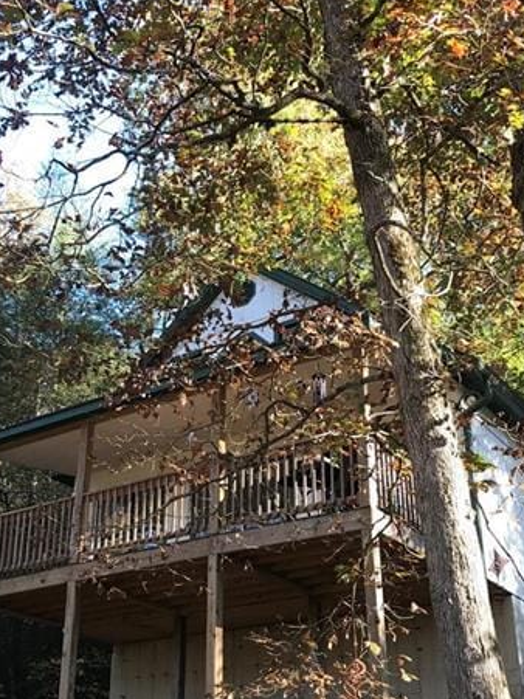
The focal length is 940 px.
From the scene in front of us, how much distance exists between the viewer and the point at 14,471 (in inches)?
971

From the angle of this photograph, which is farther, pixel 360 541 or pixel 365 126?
pixel 360 541

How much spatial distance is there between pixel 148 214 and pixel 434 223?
3.88m

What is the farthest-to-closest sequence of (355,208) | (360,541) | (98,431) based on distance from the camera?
(355,208), (98,431), (360,541)

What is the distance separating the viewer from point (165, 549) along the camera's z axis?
37.5ft

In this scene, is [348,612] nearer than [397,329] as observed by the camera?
No

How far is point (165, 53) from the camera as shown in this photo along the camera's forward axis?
22.5ft

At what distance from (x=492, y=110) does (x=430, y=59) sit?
0.97m

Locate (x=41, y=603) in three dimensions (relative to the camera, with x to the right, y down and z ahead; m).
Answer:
(-3.51, 4.04, 14.61)

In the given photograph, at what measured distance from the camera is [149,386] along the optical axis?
7978 mm

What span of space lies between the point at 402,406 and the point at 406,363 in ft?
1.00

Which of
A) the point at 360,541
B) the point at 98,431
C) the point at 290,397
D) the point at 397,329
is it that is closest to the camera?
the point at 397,329

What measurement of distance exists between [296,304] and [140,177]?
646cm

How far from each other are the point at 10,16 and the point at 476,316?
5345mm

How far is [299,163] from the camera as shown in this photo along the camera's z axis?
1227cm

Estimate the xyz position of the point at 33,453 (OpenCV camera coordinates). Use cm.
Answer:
(-398, 181, 1616)

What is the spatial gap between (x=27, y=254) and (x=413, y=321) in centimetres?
284

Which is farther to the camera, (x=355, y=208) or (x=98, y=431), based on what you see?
(x=355, y=208)

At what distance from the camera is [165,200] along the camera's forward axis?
28.0 feet

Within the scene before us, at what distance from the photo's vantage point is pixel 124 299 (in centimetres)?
847

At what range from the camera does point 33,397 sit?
2479 centimetres

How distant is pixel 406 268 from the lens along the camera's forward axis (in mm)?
6935

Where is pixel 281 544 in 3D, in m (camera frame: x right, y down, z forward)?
(0.24, 2.40, 11.48)
